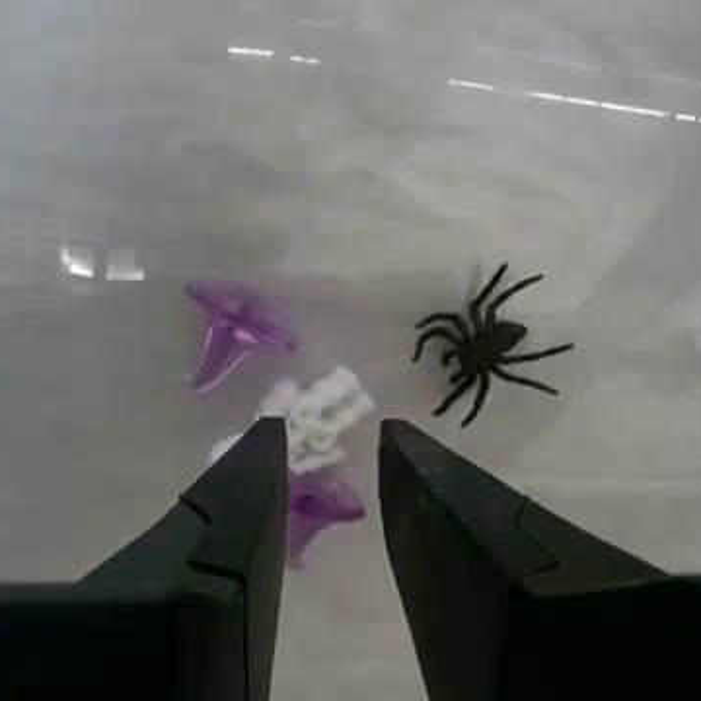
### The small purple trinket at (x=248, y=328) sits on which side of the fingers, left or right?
Left

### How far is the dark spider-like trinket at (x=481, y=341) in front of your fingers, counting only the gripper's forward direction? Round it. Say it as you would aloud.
Three centimetres

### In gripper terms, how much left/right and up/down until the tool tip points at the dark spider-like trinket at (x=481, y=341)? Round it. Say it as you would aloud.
Right: three centimetres, up: one centimetre

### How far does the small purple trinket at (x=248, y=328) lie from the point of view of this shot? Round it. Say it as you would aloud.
Thirteen centimetres

